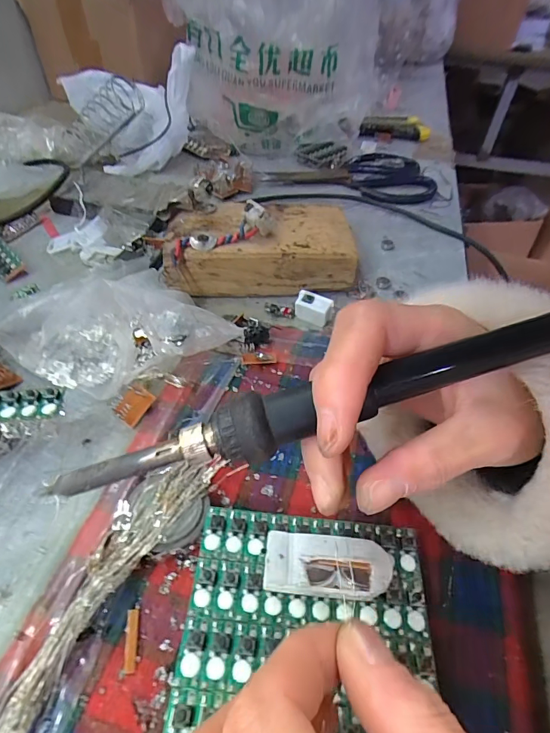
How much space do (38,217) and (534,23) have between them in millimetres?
1546

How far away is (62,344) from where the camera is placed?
27.1 cm

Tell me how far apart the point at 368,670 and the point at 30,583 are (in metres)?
0.156

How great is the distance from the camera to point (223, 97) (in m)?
0.449

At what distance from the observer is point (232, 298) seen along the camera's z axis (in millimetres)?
324

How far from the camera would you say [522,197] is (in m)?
1.524

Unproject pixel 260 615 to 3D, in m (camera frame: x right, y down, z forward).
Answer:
(-0.006, 0.098, 0.163)

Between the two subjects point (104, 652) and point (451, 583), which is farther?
point (451, 583)

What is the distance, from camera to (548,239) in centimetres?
146.2

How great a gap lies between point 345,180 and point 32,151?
355 millimetres

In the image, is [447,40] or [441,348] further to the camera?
[447,40]

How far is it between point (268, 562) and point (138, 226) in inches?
12.76

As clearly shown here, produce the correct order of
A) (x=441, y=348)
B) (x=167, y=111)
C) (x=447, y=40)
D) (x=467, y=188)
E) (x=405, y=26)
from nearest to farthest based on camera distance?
(x=441, y=348), (x=167, y=111), (x=405, y=26), (x=447, y=40), (x=467, y=188)

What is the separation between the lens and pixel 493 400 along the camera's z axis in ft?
0.476

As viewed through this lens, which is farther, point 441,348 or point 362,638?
point 441,348

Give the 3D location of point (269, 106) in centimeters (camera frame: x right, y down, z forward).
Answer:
(-0.6, -28.5, 45.4)

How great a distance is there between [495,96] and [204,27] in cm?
257.4

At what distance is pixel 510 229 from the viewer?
1439 millimetres

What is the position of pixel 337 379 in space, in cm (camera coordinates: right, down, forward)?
(1.8, 0.4, 11.9)

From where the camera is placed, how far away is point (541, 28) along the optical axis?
121.9 cm

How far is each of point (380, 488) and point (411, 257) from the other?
30.4cm

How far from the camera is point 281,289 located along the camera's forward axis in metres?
0.325

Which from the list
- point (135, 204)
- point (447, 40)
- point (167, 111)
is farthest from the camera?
point (447, 40)
